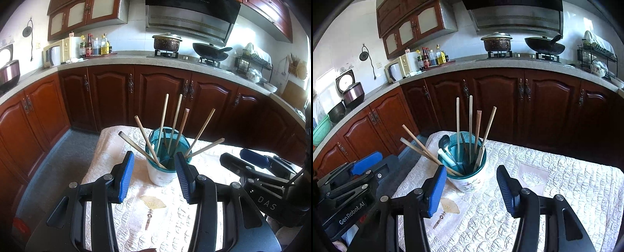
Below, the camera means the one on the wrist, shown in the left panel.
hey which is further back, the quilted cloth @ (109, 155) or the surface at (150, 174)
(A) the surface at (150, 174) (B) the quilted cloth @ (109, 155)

B

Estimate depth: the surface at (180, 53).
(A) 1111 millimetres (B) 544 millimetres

A

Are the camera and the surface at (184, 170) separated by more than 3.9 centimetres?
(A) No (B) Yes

B

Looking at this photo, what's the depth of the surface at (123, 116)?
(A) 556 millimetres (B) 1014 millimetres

B

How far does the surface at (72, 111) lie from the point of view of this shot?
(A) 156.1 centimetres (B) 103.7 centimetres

B

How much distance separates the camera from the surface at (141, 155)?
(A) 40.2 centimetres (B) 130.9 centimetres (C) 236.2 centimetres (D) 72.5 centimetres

A

